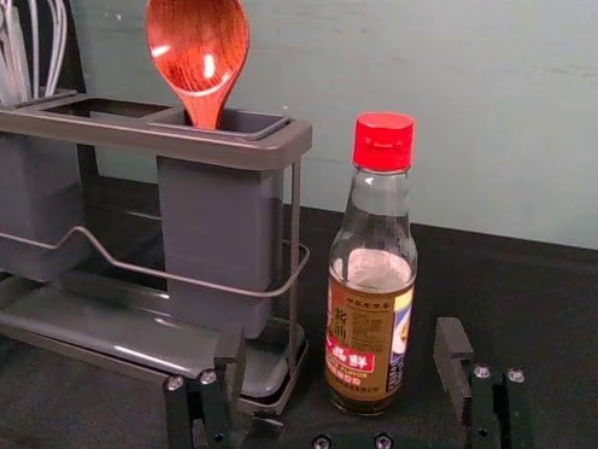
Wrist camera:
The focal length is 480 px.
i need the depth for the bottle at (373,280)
Its depth is about 0.239 meters.

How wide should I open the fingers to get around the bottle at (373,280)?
0.045 meters wide.

